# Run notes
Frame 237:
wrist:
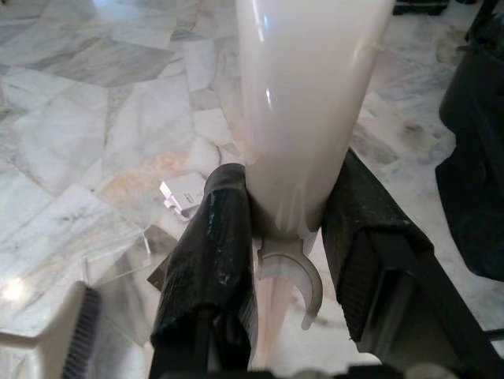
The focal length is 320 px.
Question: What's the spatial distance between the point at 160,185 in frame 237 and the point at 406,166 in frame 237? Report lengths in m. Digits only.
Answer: 0.764

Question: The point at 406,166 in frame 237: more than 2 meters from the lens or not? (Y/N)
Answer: N

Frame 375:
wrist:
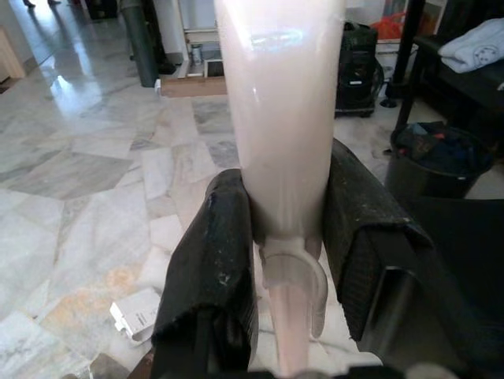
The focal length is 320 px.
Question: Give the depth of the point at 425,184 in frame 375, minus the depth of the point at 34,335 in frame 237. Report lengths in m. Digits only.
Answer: 0.214

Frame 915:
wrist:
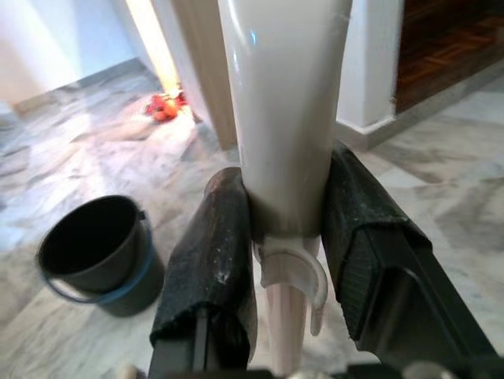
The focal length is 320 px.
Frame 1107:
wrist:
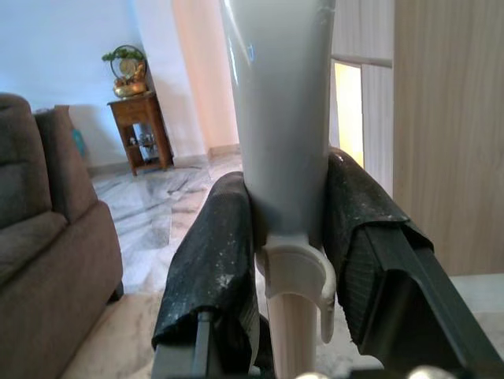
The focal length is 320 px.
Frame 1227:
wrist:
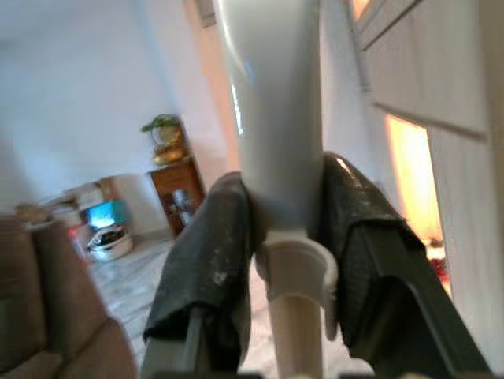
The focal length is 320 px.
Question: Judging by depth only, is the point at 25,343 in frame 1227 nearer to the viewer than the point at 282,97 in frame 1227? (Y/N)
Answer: N

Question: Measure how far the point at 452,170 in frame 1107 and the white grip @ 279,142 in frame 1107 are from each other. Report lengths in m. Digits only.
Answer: 1.231

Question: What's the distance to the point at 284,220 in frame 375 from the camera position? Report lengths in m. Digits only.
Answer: 0.077

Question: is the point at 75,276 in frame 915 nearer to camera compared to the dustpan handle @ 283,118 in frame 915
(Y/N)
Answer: N

